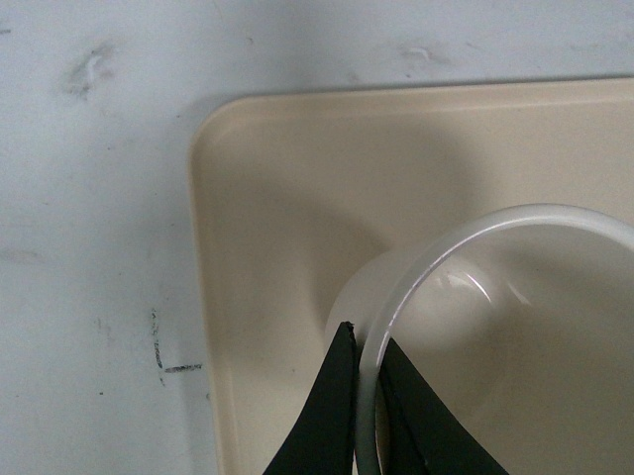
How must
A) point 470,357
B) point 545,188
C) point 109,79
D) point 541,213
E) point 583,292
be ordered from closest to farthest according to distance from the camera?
1. point 541,213
2. point 583,292
3. point 470,357
4. point 109,79
5. point 545,188

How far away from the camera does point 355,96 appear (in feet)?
0.640

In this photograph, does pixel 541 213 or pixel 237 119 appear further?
pixel 237 119

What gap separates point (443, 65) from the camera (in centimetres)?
21.2

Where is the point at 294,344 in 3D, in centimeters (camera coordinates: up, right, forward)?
(-4.8, -1.1, 18.5)

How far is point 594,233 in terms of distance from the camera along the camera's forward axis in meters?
0.090

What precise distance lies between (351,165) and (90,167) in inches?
4.83

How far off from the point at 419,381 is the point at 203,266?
129mm

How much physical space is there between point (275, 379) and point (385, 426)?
113mm

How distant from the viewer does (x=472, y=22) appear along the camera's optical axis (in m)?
0.218

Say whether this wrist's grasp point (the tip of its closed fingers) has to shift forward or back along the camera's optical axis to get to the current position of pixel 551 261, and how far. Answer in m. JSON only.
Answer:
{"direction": "forward", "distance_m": 0.024}

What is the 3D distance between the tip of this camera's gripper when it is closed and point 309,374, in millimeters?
93

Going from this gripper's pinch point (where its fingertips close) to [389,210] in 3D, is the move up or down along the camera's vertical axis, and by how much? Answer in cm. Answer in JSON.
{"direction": "up", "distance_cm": 3.8}

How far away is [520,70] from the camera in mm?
219

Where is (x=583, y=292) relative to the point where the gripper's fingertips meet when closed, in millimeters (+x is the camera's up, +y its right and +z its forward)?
(6, 75, 22)

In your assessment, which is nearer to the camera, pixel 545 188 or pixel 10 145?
pixel 10 145

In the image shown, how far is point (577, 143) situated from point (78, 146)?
0.258 meters

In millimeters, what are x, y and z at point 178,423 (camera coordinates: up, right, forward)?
(-81, -62, 176)

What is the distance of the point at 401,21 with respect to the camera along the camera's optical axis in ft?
0.694

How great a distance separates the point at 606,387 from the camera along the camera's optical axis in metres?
0.124

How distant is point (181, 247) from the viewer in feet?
0.601

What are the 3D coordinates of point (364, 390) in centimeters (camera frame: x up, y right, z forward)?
(-3.0, 0.9, 7.9)

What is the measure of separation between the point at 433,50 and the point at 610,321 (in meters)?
0.160

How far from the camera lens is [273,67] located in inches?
7.81

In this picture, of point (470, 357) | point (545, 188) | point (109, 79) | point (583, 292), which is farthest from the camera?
point (545, 188)

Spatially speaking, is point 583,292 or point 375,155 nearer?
point 583,292

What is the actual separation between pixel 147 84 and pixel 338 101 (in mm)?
93
